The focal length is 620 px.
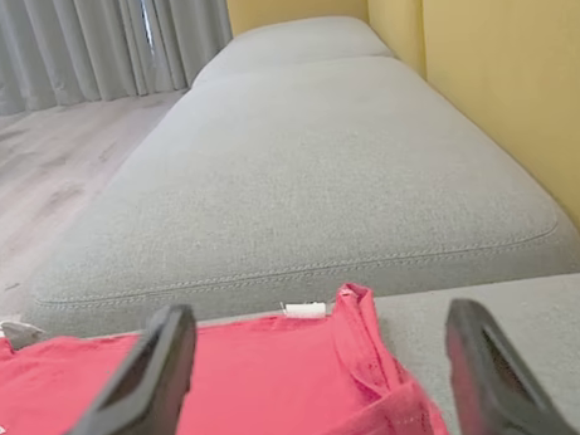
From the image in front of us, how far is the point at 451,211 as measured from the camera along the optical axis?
59.6 cm

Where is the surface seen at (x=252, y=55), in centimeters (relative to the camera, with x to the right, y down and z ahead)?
(-10.6, -45.7, 182.0)

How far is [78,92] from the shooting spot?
3.681 meters

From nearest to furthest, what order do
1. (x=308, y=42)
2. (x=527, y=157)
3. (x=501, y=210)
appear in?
1. (x=501, y=210)
2. (x=527, y=157)
3. (x=308, y=42)

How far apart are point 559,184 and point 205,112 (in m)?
0.624

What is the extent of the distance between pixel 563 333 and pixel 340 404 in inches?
5.53

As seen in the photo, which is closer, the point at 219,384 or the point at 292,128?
the point at 219,384

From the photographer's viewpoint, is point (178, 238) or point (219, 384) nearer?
point (219, 384)

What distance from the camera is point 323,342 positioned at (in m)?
0.357

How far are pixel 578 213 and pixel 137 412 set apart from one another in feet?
2.085

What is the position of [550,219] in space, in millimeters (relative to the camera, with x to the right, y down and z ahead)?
(248, 2, 585)

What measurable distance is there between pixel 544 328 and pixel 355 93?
78.6cm

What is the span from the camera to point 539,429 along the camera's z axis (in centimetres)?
7.7

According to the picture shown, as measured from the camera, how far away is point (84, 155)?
2.504 meters

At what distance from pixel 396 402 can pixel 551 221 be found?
1.353ft

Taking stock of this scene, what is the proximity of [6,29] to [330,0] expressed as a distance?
193.5cm

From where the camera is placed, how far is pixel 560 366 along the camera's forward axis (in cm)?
30.9

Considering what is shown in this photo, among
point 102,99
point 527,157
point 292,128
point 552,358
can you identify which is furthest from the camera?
point 102,99

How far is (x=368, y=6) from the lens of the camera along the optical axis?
2.564 metres

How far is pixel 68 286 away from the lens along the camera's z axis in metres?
0.601

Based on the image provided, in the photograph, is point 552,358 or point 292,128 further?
point 292,128

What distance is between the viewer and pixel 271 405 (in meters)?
0.303

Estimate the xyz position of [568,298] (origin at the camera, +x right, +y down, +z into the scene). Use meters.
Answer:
(0.177, 0.052, 0.385)
